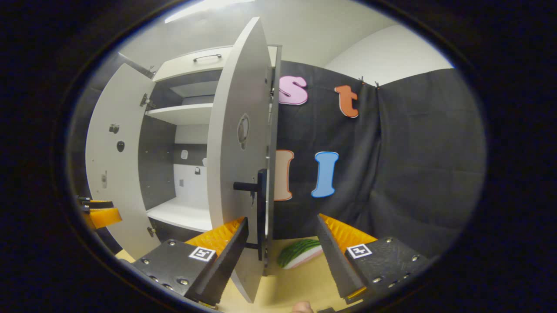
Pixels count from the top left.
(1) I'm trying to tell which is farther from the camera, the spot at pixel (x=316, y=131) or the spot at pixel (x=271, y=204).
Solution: spot at pixel (x=316, y=131)
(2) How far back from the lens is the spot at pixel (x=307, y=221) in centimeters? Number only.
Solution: 79.4
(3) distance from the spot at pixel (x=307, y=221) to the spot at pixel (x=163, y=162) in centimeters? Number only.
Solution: 88.2
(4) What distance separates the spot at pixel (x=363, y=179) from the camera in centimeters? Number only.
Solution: 78.8
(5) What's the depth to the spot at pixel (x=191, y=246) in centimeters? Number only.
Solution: 6.6
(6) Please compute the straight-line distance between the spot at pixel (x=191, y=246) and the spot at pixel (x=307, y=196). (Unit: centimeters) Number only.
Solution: 77.2
